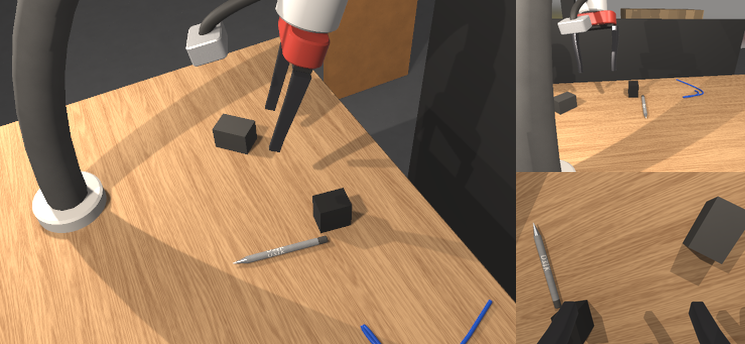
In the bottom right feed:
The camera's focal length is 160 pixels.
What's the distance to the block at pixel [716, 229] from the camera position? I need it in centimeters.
14 centimeters, roughly.

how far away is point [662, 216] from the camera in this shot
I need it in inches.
I'd estimate 7 inches.

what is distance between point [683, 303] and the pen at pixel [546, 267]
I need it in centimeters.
That's roughly 17 centimeters.

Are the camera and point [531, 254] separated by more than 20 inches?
no

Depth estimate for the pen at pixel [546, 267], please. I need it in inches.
It's about 8 inches away.

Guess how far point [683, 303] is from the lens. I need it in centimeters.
Looks like 20 centimeters.

